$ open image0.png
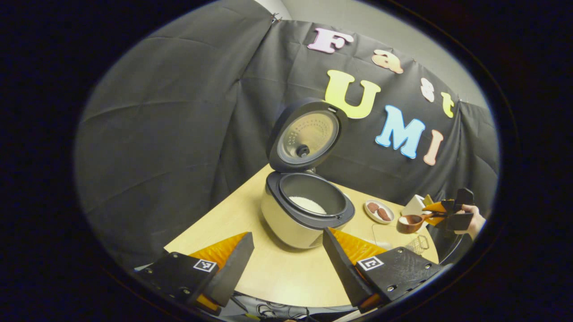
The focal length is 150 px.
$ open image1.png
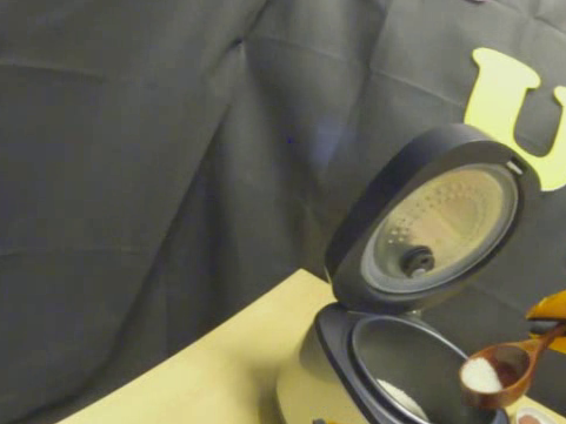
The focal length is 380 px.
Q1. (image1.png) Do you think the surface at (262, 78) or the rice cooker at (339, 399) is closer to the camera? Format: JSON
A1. {"estimate": "rice cooker at (339, 399)"}

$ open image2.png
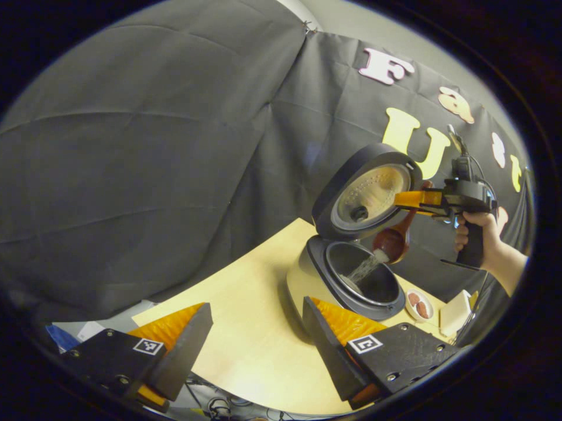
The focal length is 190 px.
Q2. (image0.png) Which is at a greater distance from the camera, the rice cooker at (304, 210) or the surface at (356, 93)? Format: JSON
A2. {"estimate": "surface at (356, 93)"}

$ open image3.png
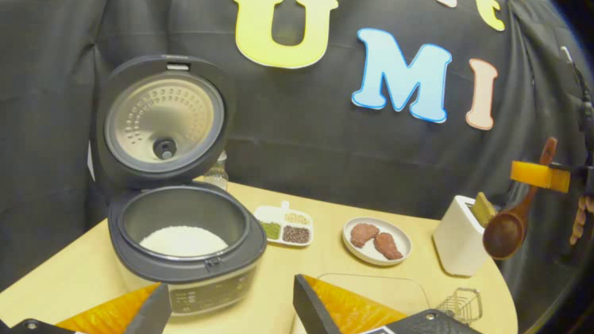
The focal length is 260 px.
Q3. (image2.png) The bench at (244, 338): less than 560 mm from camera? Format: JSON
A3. {"estimate": true}

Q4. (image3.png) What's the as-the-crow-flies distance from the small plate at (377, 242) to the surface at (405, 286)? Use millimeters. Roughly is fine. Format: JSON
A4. {"estimate_mm": 182}

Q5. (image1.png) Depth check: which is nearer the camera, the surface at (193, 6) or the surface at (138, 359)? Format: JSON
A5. {"estimate": "surface at (193, 6)"}

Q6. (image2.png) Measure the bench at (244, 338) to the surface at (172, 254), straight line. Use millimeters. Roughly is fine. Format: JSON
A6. {"estimate_mm": 666}

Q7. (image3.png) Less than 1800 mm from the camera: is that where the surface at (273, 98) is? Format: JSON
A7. {"estimate": true}

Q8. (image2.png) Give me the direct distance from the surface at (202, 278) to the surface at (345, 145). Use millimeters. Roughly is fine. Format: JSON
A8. {"estimate_mm": 1181}

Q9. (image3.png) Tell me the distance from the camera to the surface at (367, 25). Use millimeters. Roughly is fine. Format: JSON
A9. {"estimate_mm": 764}

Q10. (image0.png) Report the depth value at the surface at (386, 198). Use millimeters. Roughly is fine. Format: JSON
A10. {"estimate_mm": 924}

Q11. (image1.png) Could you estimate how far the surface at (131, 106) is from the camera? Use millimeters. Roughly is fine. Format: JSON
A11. {"estimate_mm": 696}

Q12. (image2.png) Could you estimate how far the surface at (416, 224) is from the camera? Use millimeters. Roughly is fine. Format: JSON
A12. {"estimate_mm": 751}

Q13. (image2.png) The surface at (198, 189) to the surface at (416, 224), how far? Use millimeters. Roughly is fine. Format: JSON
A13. {"estimate_mm": 1040}

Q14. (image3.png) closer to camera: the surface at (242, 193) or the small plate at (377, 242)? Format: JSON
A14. {"estimate": "small plate at (377, 242)"}

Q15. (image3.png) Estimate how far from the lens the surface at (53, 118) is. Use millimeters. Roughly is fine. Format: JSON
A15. {"estimate_mm": 558}

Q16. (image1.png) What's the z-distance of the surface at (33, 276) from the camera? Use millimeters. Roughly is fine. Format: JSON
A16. {"estimate_mm": 629}

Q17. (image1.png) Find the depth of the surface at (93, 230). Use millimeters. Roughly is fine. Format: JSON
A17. {"estimate_mm": 732}

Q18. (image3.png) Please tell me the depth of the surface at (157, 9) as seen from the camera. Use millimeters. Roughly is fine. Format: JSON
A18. {"estimate_mm": 681}

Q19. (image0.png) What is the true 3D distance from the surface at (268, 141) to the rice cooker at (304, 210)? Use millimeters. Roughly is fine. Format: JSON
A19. {"estimate_mm": 225}

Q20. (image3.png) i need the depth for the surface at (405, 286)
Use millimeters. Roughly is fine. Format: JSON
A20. {"estimate_mm": 535}

